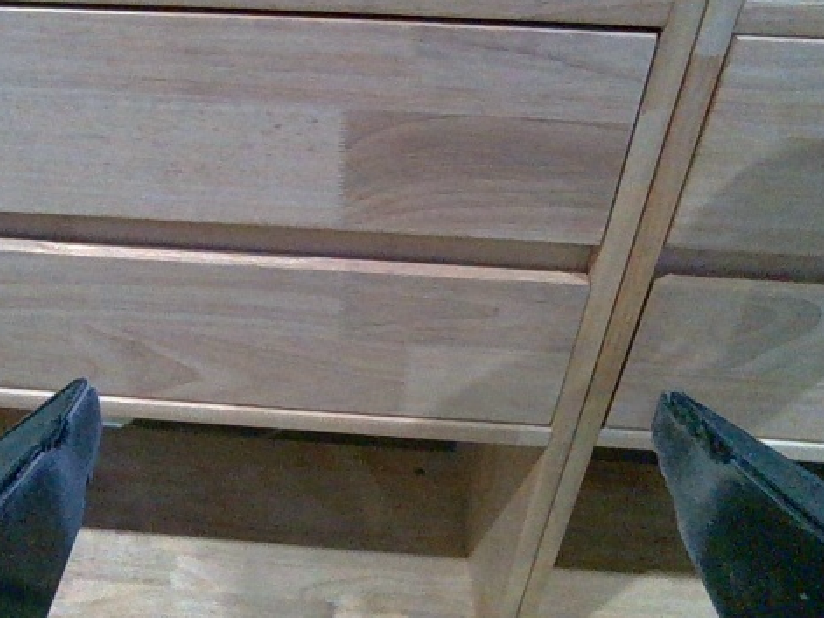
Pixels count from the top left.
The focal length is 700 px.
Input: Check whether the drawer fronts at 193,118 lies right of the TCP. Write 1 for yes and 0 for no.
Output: 0
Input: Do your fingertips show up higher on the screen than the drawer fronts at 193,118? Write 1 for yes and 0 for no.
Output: 0
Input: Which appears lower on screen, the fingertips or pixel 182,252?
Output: the fingertips
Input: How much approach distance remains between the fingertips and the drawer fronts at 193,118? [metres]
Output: 0.314 metres
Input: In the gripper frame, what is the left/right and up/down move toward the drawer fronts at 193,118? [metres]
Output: left by 0.077 metres and down by 0.059 metres
